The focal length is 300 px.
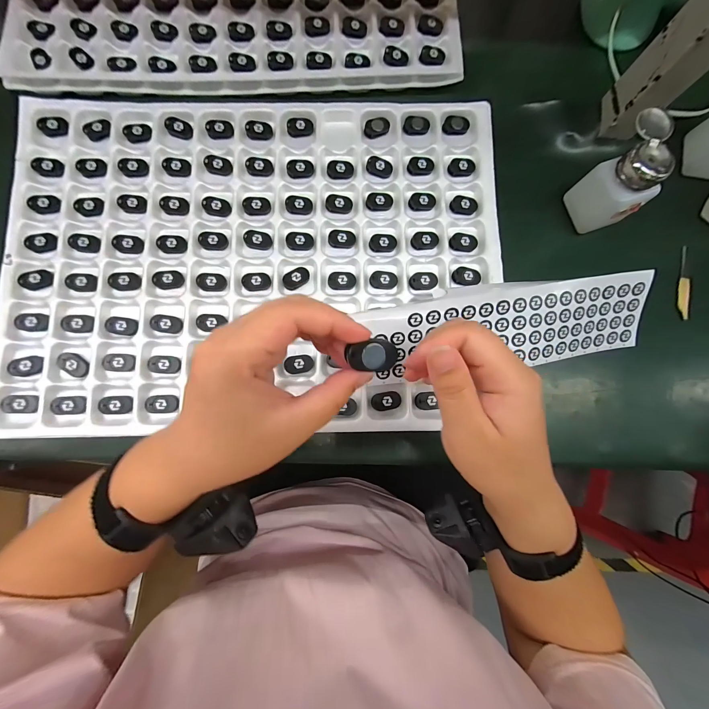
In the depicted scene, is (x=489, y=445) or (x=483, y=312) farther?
(x=483, y=312)

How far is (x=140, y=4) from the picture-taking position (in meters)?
0.341

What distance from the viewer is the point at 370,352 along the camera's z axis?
164 mm

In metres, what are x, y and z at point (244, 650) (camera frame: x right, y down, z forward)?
(-0.066, 0.176, 0.180)

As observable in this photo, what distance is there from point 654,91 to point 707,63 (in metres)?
0.033

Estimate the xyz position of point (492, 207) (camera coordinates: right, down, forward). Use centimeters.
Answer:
(14.8, -15.6, 32.2)

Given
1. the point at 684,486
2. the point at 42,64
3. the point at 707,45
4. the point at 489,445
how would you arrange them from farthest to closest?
the point at 684,486 → the point at 42,64 → the point at 707,45 → the point at 489,445

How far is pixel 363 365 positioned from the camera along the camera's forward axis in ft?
0.536

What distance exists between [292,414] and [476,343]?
106 mm

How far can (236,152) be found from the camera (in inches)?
12.72

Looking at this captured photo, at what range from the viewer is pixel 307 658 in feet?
0.623

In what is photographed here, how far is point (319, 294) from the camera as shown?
12.09 inches

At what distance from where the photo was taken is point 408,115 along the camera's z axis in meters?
0.330

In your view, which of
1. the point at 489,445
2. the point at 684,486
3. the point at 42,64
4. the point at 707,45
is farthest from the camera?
the point at 684,486

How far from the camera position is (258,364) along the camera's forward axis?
0.138 m

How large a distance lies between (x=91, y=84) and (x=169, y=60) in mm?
90

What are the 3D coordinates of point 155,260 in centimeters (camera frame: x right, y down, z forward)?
(-20.5, -9.7, 31.1)

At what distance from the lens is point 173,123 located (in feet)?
1.071

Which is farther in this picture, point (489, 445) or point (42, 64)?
point (42, 64)

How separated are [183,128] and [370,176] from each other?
209mm

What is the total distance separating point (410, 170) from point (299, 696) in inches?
17.27

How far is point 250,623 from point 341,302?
10.29 inches
